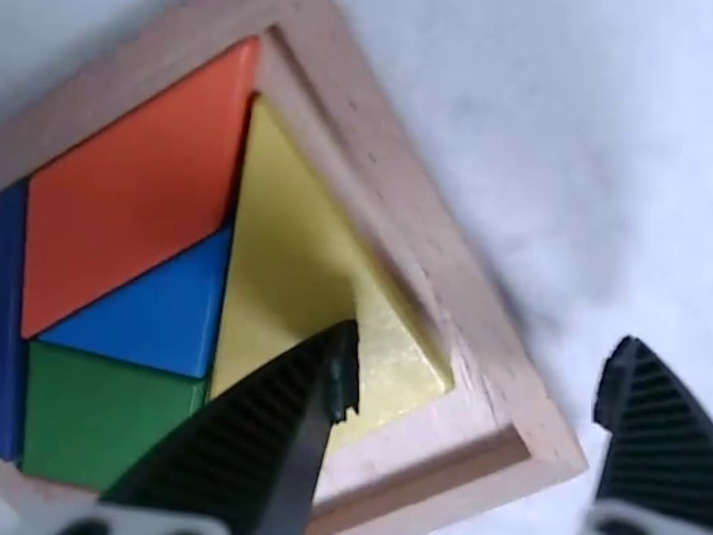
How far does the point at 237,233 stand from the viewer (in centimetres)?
12.9

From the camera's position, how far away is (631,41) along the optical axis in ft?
0.34

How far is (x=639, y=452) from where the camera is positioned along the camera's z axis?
92mm

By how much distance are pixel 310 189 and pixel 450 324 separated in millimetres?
44

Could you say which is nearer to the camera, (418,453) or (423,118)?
(423,118)

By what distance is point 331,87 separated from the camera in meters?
0.11

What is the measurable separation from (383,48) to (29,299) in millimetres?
94

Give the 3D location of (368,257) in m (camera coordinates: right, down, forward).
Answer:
(0.002, -0.002, 0.131)

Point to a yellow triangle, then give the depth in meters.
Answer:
[291,258], 0.131 meters

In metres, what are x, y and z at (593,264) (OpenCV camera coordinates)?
(0.049, -0.001, 0.126)

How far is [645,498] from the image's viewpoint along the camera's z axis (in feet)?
0.28

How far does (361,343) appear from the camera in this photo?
14.0 centimetres

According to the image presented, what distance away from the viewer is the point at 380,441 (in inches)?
6.18

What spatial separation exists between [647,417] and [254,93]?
9.0 cm

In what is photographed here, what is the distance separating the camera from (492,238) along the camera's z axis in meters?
0.13

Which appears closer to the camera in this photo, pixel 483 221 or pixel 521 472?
pixel 483 221

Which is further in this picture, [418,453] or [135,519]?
[418,453]

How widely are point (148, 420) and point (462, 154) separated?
3.80 inches
